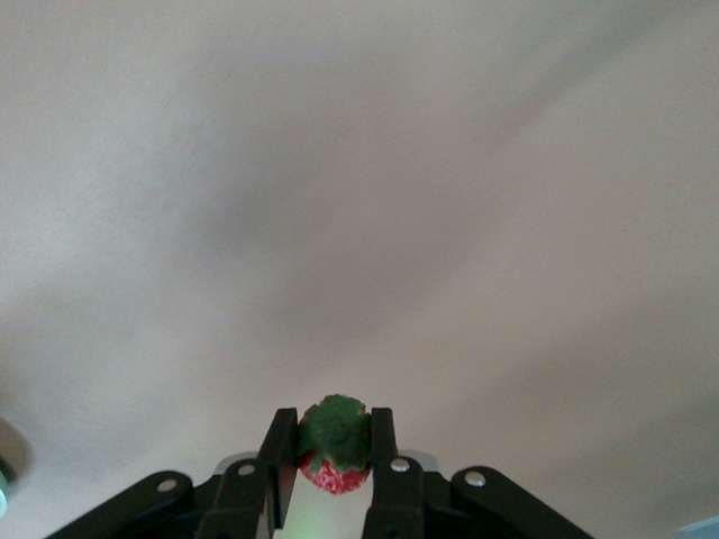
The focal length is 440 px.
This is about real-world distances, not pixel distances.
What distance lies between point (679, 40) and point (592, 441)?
424 mm

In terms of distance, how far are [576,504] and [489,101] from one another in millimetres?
566

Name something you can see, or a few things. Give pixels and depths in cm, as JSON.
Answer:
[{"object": "green leafy cap", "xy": [334, 445], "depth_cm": 14.6}]

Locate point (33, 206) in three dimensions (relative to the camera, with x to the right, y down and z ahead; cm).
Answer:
(-25.0, -4.9, 32.6)

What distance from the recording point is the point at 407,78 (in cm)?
27.8

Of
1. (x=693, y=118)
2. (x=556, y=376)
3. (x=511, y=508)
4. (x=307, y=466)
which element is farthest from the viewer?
(x=556, y=376)

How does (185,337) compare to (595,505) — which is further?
(595,505)

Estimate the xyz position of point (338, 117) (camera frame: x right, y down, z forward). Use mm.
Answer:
(-16, -103, 291)

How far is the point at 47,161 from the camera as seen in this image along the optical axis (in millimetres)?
306

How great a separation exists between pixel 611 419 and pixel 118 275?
1.715 feet

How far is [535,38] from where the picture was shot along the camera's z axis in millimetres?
265

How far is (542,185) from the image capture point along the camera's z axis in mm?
321

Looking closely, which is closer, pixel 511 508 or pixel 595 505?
pixel 511 508

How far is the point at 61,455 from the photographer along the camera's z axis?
1.697 feet

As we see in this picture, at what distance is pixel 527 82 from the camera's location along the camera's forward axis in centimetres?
28.0

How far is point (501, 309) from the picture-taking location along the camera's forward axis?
38.9 cm

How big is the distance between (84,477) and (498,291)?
55.7 centimetres

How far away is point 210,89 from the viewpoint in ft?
0.919
